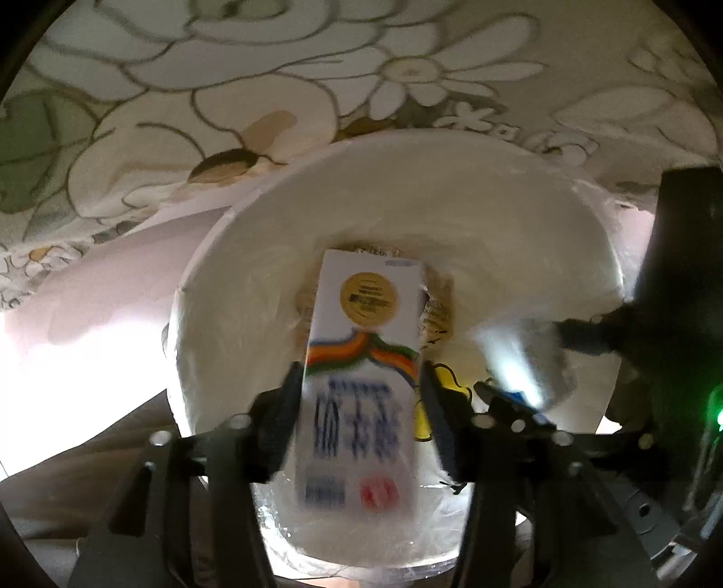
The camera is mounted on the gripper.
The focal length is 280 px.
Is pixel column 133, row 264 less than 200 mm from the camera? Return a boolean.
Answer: False
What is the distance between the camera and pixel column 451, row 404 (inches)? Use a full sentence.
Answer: The distance from the camera to pixel column 451, row 404 is 3.5 in.
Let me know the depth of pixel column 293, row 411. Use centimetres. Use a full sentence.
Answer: The distance from the camera to pixel column 293, row 411 is 9.2 cm.
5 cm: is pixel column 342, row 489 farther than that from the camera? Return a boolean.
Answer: True
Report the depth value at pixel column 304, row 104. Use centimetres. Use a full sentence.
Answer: Pixel column 304, row 104 lies at roughly 6.2 cm from the camera.
